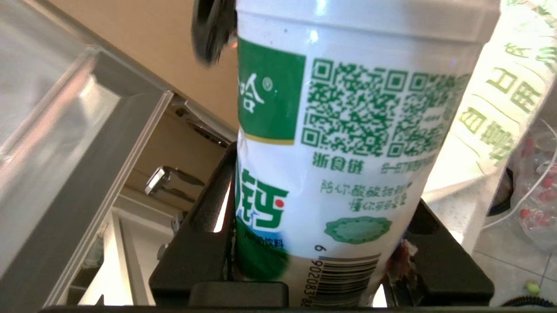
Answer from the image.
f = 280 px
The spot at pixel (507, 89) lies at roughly 10.5 inches from the camera.
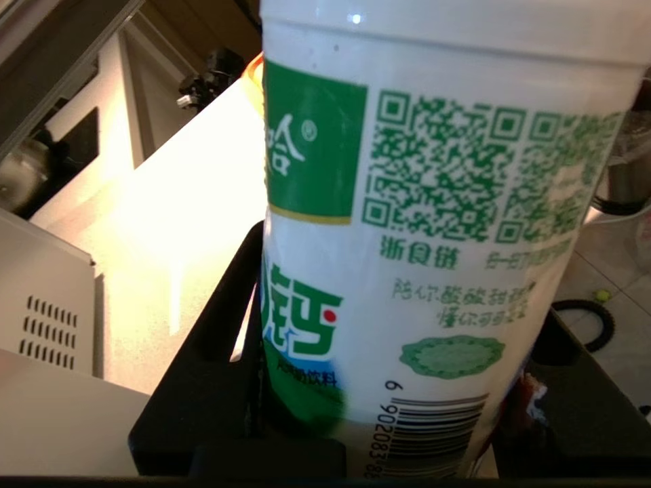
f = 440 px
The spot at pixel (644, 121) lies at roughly 38.7 inches from the camera.
